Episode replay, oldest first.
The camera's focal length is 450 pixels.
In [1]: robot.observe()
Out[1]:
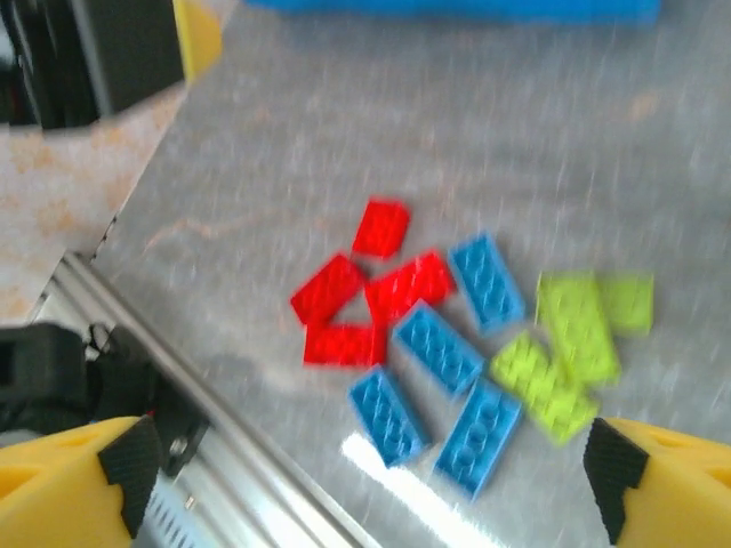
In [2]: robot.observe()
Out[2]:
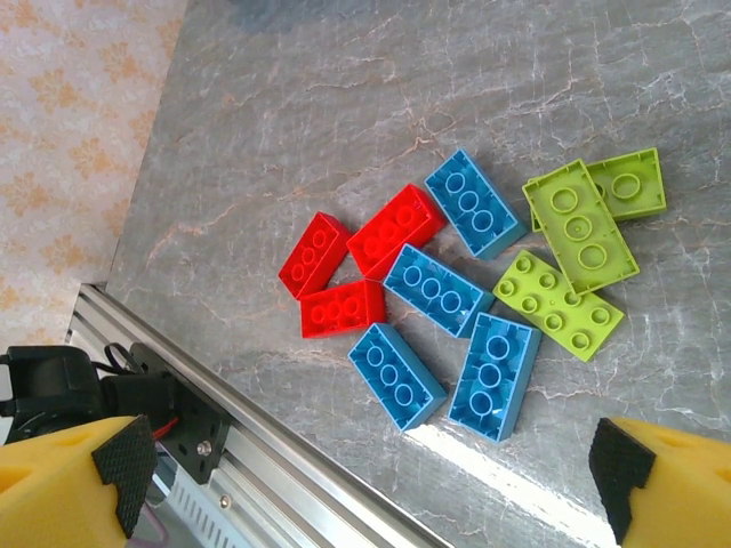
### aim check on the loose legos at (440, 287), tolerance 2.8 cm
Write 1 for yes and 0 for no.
0

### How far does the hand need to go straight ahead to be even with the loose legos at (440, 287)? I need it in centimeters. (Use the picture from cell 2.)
16.9 cm

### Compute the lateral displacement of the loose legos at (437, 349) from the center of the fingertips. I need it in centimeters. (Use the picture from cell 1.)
right: 4.6 cm

